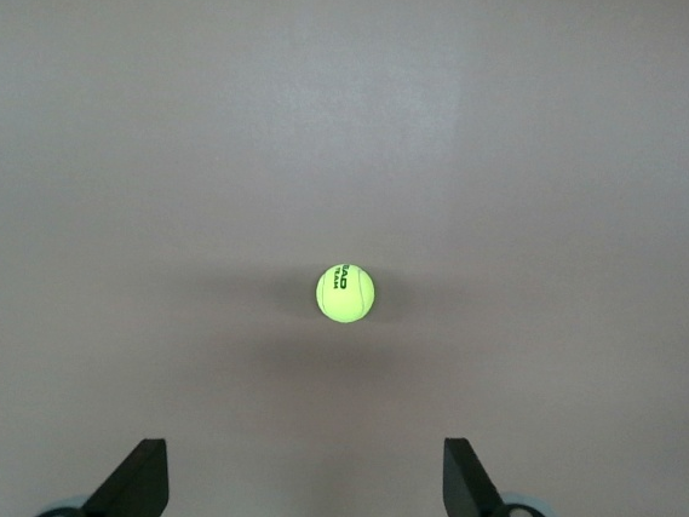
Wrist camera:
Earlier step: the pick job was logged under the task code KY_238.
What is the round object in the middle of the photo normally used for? It is normally hit back and forth with rackets in a game of tennis.
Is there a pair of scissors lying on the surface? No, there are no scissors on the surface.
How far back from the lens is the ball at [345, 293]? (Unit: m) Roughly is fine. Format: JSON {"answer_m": 0.50}
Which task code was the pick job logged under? The pick job was logged under the task code KY_238.
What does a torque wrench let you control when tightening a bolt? It lets you control how much turning force is applied to the bolt.
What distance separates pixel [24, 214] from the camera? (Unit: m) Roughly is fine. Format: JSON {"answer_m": 0.55}
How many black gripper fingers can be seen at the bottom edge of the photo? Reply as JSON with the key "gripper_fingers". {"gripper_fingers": 2}
